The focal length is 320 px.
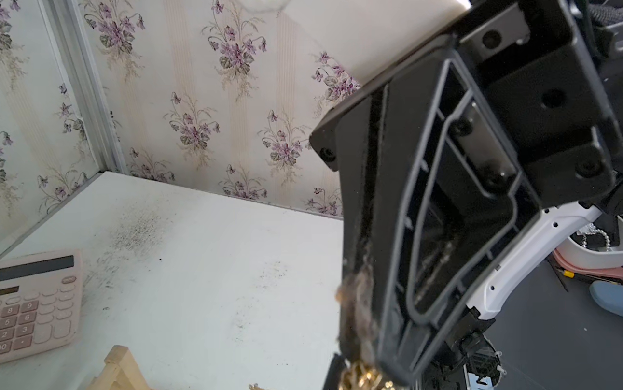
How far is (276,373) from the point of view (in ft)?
1.662

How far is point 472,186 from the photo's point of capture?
10.5 cm

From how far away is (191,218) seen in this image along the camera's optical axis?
2.388ft

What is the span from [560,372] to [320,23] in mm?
682

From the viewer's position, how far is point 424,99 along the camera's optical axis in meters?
0.095

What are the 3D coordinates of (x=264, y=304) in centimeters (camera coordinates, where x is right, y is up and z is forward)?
(-7.8, -17.8, 59.0)

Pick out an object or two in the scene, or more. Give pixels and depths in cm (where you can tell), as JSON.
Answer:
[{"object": "pink calculator", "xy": [29, 307], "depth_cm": 54.0}, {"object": "bunched gold necklace", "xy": [362, 384]}]

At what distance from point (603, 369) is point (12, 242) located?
109.6cm

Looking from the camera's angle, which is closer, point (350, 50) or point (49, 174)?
point (350, 50)

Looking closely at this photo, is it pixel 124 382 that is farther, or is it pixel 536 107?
pixel 124 382

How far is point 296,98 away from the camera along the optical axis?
681 millimetres

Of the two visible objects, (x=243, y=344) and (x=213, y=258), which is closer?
(x=243, y=344)

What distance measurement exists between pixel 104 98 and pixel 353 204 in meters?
0.838

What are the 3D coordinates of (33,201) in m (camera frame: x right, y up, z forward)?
(-0.531, -0.010, 0.707)

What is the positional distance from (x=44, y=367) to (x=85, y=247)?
0.678 ft

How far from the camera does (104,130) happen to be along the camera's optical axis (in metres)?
0.803

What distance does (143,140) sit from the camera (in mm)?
823

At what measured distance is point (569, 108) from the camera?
0.313 feet
